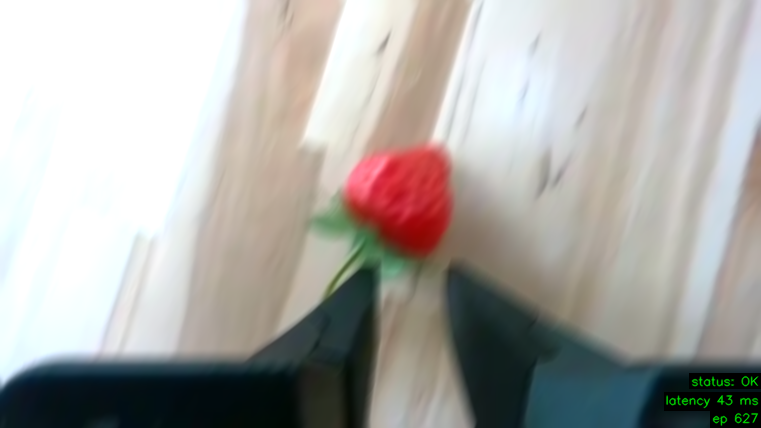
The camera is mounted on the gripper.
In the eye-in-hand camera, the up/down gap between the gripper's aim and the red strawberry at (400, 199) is 27 millimeters up.
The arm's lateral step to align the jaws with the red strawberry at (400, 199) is 6 millimeters left.
